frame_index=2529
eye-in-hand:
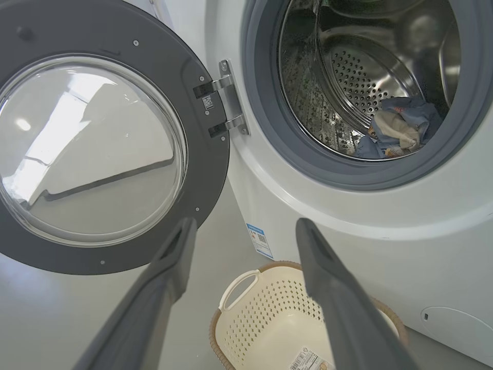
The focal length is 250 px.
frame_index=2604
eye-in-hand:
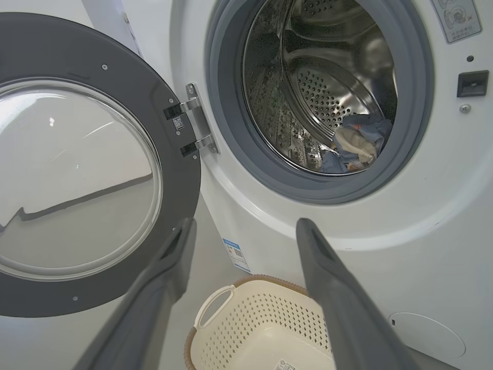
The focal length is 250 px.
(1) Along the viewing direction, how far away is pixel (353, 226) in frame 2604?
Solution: 0.373 m
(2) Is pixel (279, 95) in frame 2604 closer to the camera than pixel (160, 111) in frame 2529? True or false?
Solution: false
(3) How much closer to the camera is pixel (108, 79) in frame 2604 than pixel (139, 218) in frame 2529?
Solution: 0.067 m
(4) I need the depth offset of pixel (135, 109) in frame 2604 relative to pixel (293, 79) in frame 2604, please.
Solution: -0.186 m
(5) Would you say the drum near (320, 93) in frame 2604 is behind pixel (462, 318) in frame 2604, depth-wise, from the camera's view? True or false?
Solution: true
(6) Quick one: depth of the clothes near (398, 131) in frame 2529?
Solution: 0.426 m
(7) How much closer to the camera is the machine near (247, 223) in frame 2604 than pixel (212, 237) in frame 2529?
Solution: 0.304 m
